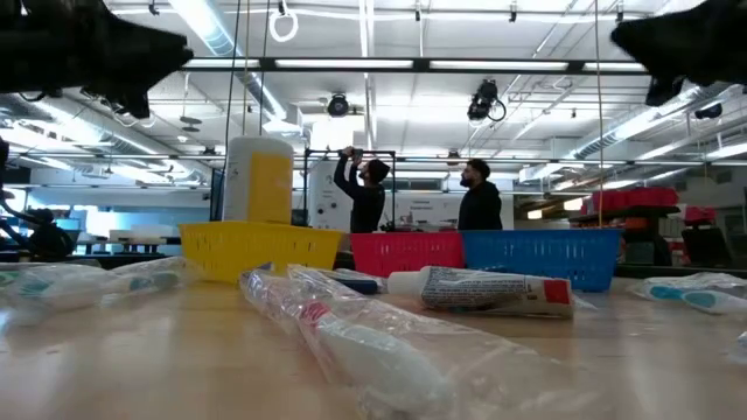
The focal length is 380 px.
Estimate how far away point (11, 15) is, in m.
0.377
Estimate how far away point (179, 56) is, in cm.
41.7
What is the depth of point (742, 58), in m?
0.346
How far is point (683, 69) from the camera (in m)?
0.411
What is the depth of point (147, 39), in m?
0.378
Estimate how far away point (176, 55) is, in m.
0.417
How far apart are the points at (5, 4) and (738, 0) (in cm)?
70.7
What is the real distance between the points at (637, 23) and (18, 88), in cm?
60.9
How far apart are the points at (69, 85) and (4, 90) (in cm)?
5.5
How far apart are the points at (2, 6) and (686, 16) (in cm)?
65.3
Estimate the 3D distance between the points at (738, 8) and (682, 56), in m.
0.048
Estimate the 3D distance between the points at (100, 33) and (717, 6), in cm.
55.2
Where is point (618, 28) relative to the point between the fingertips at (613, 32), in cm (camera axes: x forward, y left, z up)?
-1.0, 0.2, -0.1
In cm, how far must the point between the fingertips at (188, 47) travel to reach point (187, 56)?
1.3
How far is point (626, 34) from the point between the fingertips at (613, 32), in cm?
1.8
